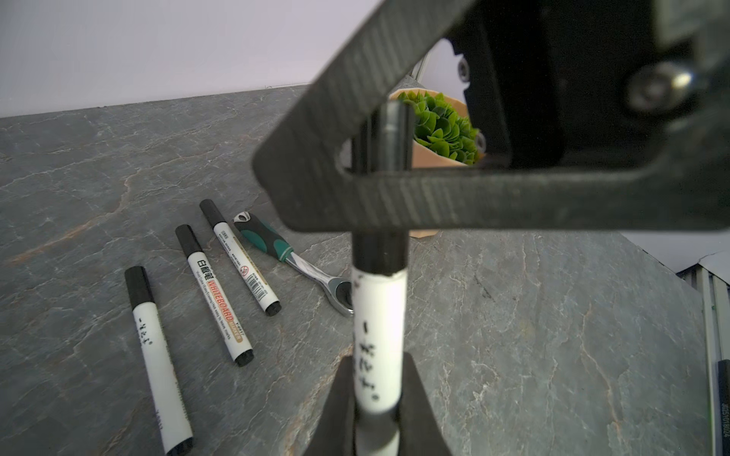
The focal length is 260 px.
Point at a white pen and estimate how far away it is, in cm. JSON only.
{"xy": [232, 331], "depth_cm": 20.0}
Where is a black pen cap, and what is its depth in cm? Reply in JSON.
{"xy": [186, 236], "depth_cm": 23.8}
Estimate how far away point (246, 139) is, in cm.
35.8
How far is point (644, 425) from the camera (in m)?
0.255
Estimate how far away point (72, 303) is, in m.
0.196
